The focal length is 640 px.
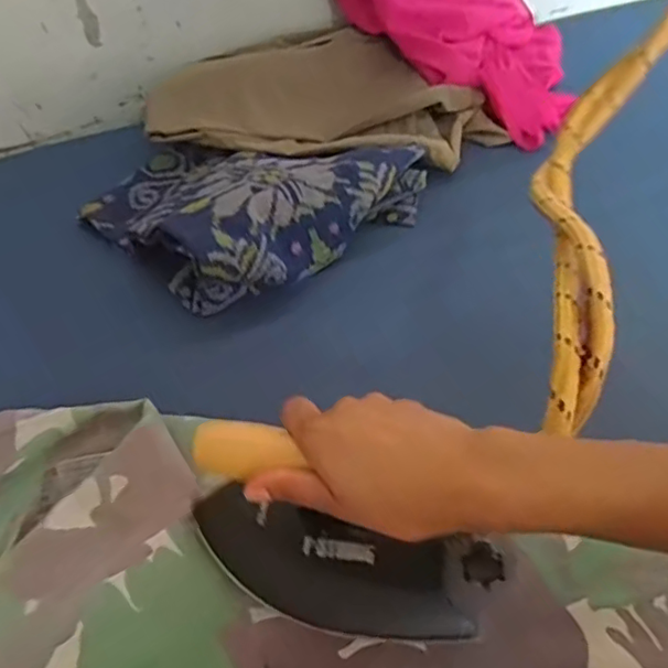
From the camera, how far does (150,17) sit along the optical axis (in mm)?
718

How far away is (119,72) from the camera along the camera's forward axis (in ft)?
2.466

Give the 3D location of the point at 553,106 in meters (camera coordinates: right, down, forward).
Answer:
(0.241, -0.249, 0.701)

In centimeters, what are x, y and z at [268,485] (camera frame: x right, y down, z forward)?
(-3.5, 8.2, 34.7)

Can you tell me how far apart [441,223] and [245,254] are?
7.96 inches

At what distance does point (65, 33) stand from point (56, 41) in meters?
0.013

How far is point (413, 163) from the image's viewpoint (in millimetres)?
632

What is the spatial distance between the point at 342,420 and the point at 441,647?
0.549 feet

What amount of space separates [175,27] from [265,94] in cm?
14.5

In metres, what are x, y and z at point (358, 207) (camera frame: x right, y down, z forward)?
(0.023, -0.115, 0.583)

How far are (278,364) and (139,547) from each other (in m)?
0.264

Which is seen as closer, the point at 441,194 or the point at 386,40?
the point at 441,194

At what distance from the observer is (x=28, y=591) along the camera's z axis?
1.305 feet

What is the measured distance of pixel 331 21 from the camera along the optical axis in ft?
2.560

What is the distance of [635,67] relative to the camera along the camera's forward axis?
1.642 ft

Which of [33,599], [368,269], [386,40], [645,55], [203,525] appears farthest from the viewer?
[386,40]

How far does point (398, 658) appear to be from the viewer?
0.392m

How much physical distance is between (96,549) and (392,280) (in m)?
0.352

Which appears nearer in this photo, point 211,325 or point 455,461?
point 455,461

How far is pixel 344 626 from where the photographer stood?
405 mm

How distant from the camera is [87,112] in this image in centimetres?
77.3

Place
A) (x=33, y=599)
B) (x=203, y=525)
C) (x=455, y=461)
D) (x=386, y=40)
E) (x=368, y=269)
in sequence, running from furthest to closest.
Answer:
(x=386, y=40) > (x=368, y=269) > (x=203, y=525) > (x=33, y=599) > (x=455, y=461)

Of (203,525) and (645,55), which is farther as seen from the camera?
(645,55)
